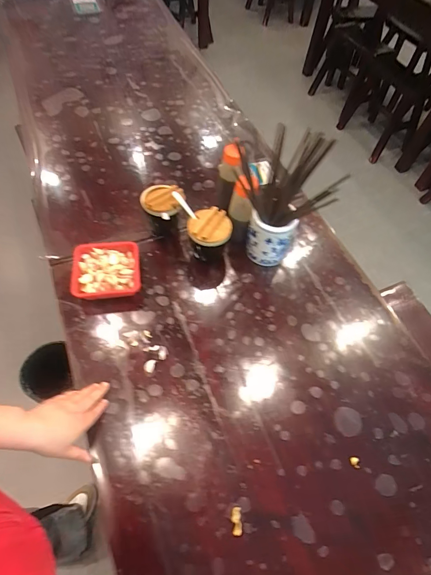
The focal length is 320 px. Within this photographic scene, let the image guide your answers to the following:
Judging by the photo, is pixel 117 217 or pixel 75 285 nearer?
pixel 75 285

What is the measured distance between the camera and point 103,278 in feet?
2.15

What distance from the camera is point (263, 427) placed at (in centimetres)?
55.6

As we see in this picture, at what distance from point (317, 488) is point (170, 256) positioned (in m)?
0.54

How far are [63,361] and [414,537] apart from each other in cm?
101.7

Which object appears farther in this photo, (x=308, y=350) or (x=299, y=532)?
(x=308, y=350)

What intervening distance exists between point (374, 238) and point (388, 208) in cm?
22.9

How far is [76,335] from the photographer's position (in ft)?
2.07

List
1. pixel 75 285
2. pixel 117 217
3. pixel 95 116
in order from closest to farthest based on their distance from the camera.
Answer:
pixel 75 285 → pixel 117 217 → pixel 95 116

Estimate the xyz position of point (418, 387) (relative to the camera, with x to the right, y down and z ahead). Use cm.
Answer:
(39.5, 19.5, 60.1)

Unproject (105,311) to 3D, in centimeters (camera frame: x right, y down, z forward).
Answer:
(-22.5, 5.2, 66.6)

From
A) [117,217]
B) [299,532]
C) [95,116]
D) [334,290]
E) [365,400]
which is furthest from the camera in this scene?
[95,116]

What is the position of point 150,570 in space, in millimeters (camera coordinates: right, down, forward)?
(-94, 407, 442)

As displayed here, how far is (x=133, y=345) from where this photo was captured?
621mm

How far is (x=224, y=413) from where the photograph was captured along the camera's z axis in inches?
22.26

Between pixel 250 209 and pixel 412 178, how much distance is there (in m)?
1.70

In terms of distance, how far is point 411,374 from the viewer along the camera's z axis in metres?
0.62

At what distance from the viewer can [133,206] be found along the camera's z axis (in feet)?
2.67

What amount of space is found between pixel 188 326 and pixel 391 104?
7.309ft

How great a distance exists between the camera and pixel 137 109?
1.00m

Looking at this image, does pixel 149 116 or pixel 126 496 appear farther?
pixel 149 116

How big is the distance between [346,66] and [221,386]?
8.347 ft

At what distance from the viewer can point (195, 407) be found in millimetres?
568
